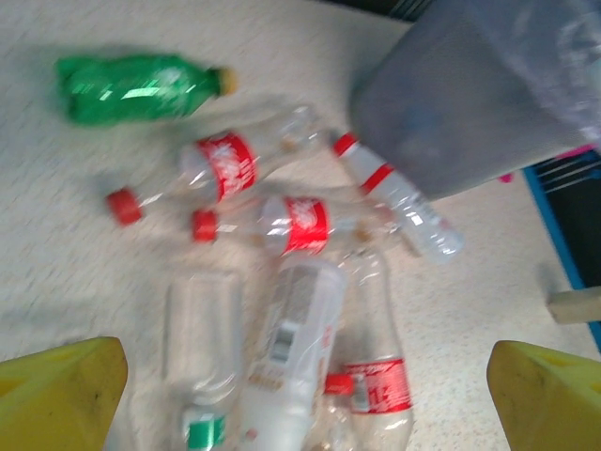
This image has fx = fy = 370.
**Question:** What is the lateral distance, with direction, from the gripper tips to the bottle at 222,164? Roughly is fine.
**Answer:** Left: 75 millimeters

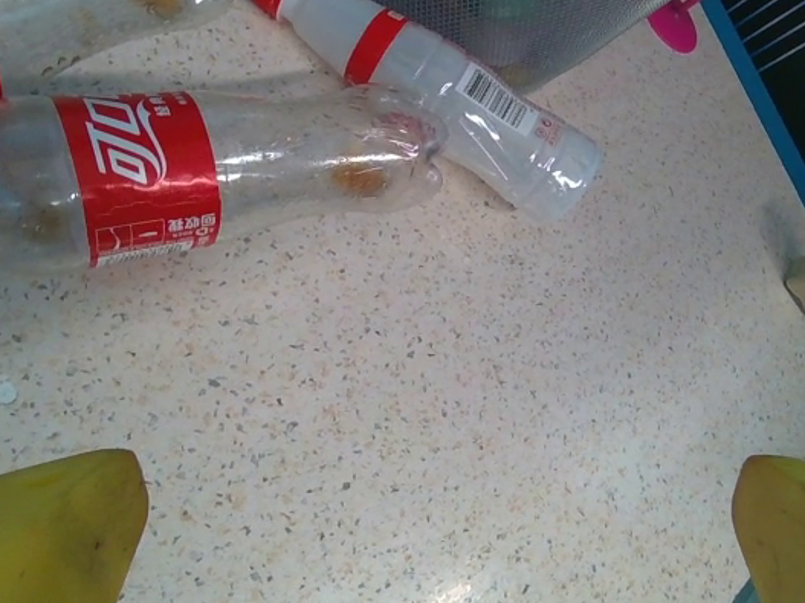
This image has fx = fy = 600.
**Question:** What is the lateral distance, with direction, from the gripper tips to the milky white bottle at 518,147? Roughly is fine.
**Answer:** Right: 41 millimeters

